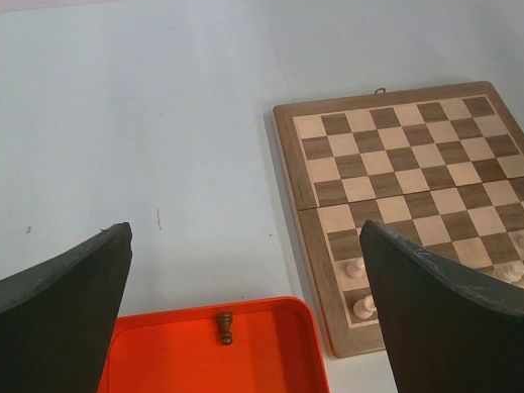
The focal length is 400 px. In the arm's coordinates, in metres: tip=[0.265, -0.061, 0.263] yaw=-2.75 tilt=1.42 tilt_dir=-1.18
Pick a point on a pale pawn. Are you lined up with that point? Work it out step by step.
Pale pawn: at (363, 308)
Spot straight below the gripper: (250, 340)
Error right in the image ≈ 0.101 m
Error up in the image ≈ 0.020 m
Image right, in the arm's axes = (cos(yaw), sin(yaw)) = (cos(-2.75), sin(-2.75)) = (-0.924, -0.382)
Image up, in the arm's axes = (-sin(yaw), cos(yaw)) = (0.382, -0.924)
Move = error right × image right + error up × image up = 0.101 × (-0.924, -0.382) + 0.020 × (0.382, -0.924) = (-0.086, -0.057) m
New position = tip + move = (0.265, -0.061) + (-0.086, -0.057) = (0.179, -0.118) m
Length of the move = √((-0.086)² + (-0.057)²) = 0.103 m
Lined up (within 0.02 m)? 0.103 ≥ 0.02, so no
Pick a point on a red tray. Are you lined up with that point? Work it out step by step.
Red tray: at (171, 369)
Spot straight below the gripper: (250, 340)
Error right in the image ≈ -0.072 m
Error up in the image ≈ -0.024 m
Image right, in the arm's axes = (cos(yaw), sin(yaw)) = (cos(-2.75), sin(-2.75)) = (-0.924, -0.382)
Image up, in the arm's axes = (-sin(yaw), cos(yaw)) = (0.382, -0.924)
Move = error right × image right + error up × image up = -0.072 × (-0.924, -0.382) + (-0.024) × (0.382, -0.924) = (0.057, 0.050) m
New position = tip + move = (0.265, -0.061) + (0.057, 0.050) = (0.322, -0.011) m
Length of the move = √(0.057² + 0.050²) = 0.076 m
Lined up (within 0.02 m)? 0.076 ≥ 0.02, so no
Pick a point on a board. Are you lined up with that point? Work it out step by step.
Board: at (435, 163)
Spot straight below the gripper: (250, 340)
Error right in the image ≈ 0.209 m
Error up in the image ≈ 0.181 m
Image right, in the arm's axes = (cos(yaw), sin(yaw)) = (cos(-2.75), sin(-2.75)) = (-0.924, -0.382)
Image up, in the arm's axes = (-sin(yaw), cos(yaw)) = (0.382, -0.924)
Move = error right × image right + error up × image up = 0.209 × (-0.924, -0.382) + 0.181 × (0.382, -0.924) = (-0.124, -0.247) m
New position = tip + move = (0.265, -0.061) + (-0.124, -0.247) = (0.141, -0.308) m
Length of the move = √((-0.124)² + (-0.247)²) = 0.276 m
Lined up (within 0.02 m)? 0.276 ≥ 0.02, so no
